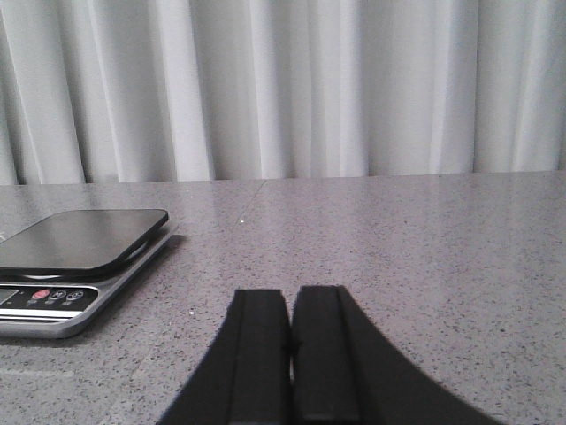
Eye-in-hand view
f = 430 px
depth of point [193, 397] Roughly 6.8 cm
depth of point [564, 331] Roughly 29.4 cm
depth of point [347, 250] Roughly 43.8 cm
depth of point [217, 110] Roughly 73.1 cm
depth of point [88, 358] Roughly 29.8 cm
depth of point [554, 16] Roughly 60.1 cm
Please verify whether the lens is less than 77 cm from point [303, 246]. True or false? True
